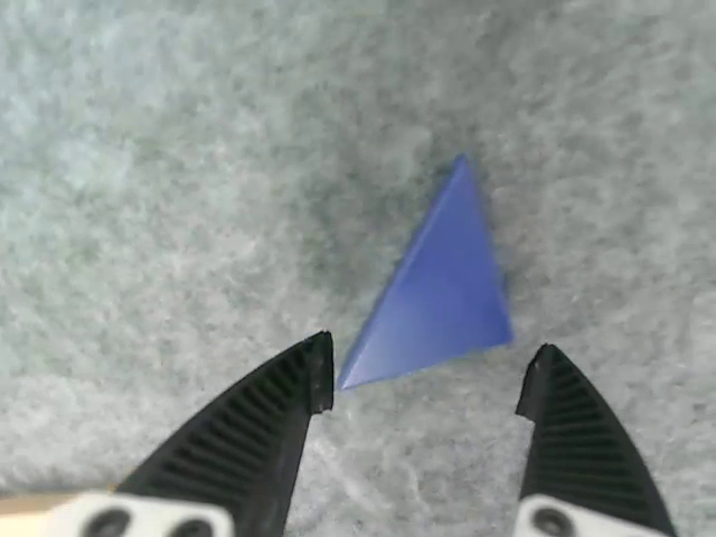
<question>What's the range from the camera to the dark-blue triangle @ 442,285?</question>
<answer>12.3cm</answer>
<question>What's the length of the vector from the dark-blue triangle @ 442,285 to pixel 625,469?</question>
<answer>5.4cm</answer>
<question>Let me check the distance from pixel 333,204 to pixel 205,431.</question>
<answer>6.1cm</answer>
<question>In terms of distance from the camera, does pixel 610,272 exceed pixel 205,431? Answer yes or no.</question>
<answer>yes</answer>
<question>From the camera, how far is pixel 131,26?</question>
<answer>11.5cm</answer>
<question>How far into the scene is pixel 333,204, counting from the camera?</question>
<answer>12.6cm</answer>
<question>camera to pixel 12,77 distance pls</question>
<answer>12.1cm</answer>
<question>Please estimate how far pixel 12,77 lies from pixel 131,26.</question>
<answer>3.3cm</answer>
